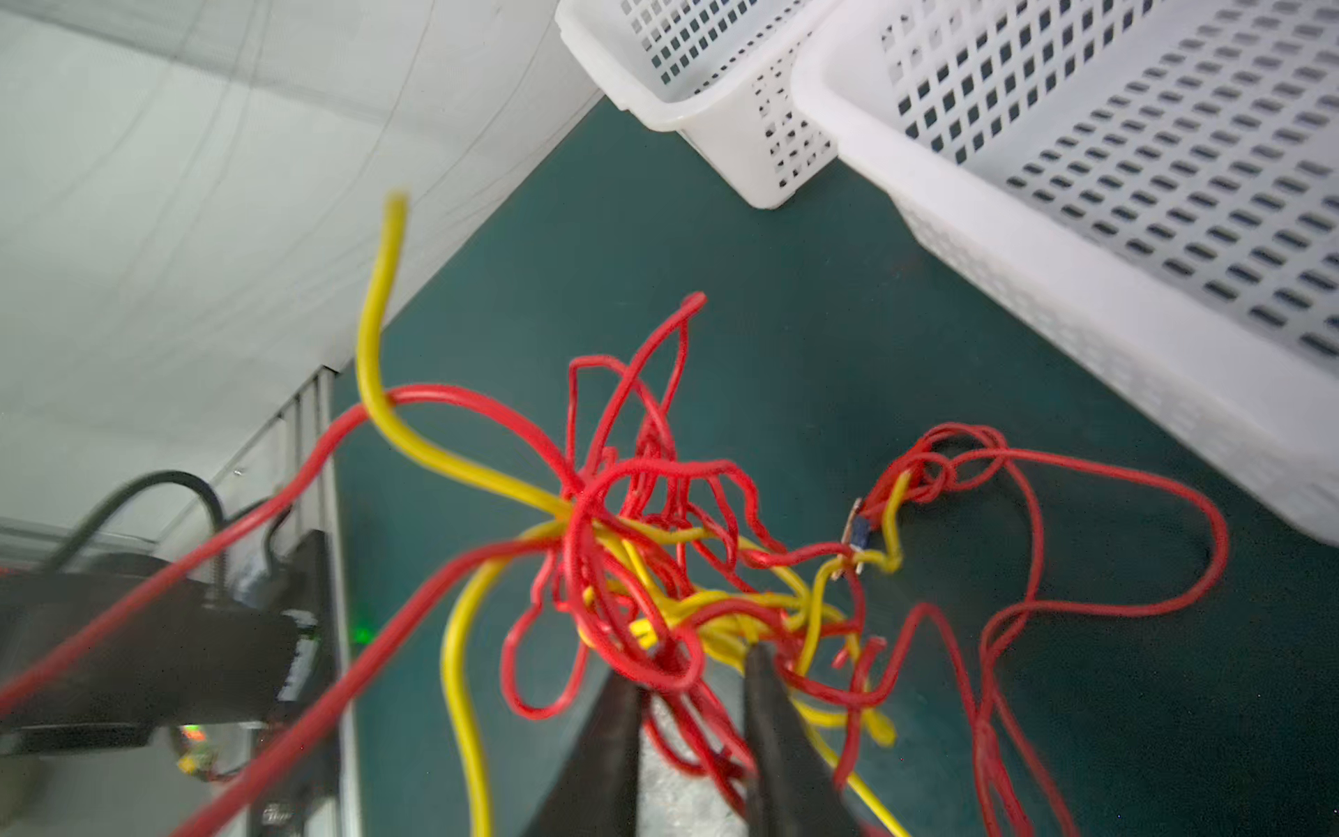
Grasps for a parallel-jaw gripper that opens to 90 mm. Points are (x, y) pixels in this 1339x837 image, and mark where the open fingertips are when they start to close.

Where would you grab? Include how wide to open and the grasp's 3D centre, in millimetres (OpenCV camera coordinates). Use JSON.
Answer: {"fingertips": [[473, 684], [488, 781]], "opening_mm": 25, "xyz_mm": [-60, 88, 136]}

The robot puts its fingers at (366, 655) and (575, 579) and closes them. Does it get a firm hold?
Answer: No

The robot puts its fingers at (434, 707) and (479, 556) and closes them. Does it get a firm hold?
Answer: Yes

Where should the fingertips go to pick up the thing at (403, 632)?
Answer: [[456, 674], [465, 578]]

